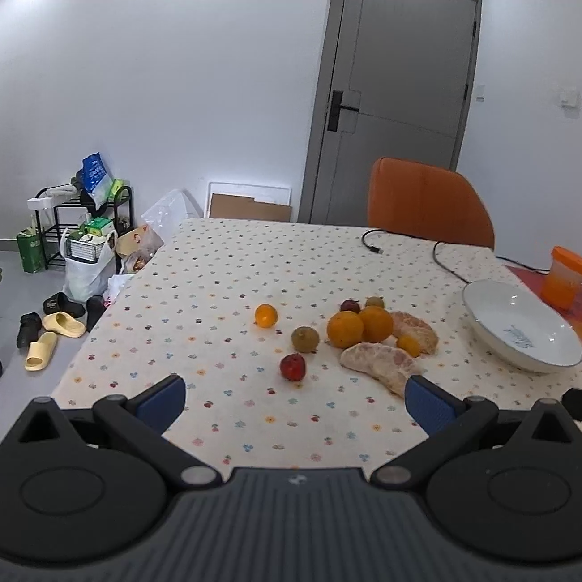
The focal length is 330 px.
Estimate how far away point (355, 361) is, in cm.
32.2
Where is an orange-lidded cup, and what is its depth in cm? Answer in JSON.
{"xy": [570, 269], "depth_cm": 49.8}
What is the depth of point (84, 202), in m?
1.566
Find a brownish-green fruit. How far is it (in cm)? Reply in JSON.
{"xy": [304, 338], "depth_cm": 32.8}
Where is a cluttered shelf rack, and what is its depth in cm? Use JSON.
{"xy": [50, 235], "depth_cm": 172.7}
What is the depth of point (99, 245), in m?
1.453
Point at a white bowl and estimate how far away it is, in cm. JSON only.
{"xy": [523, 330], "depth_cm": 42.3}
